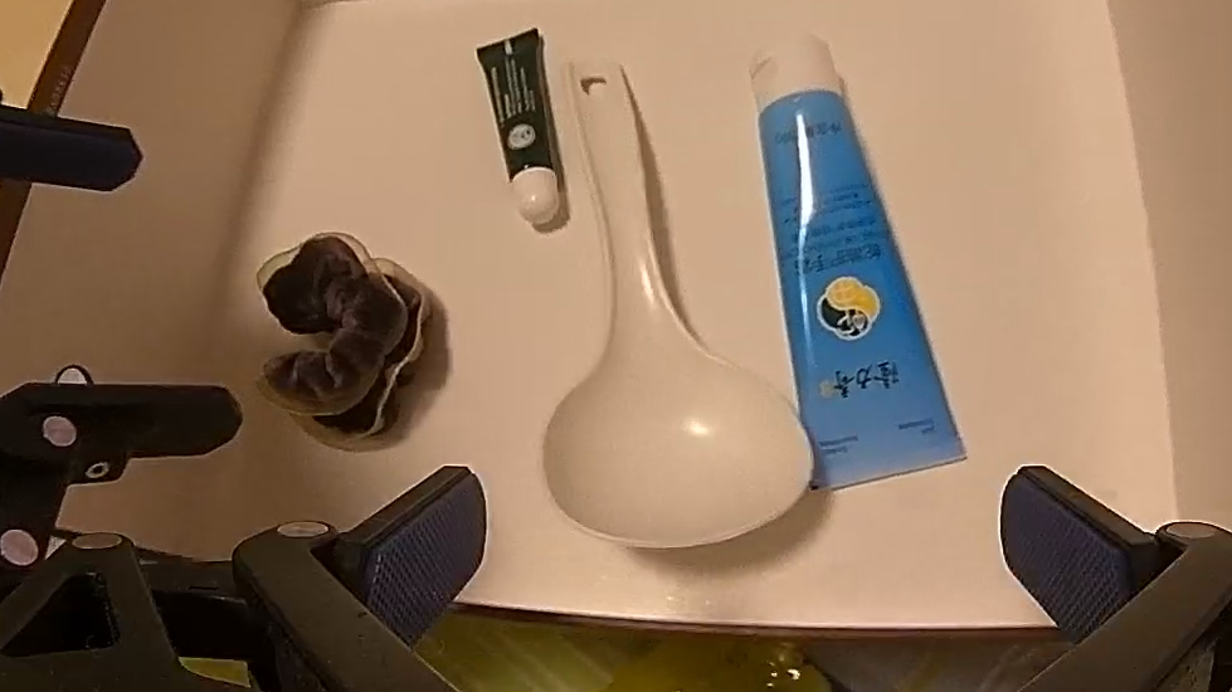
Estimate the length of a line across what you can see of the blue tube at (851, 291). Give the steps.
Physical size ~ 14.0 cm
Edges: (797, 40), (891, 477)
Size in pixels = sqrt((891 - 797)**2 + (477 - 40)**2) = 447 px
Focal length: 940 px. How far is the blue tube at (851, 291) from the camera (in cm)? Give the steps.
Distance from the camera = focal length * physical size / size in pixels = 940 * 14.0 / 447 = 29.4 cm
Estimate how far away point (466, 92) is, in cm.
33.8
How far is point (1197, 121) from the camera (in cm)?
23.5
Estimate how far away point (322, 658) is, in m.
0.067
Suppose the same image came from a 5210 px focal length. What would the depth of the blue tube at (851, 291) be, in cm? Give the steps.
Distance from the camera = focal length * physical size / size in pixels = 5210 * 14.0 / 447 = 163.2 cm
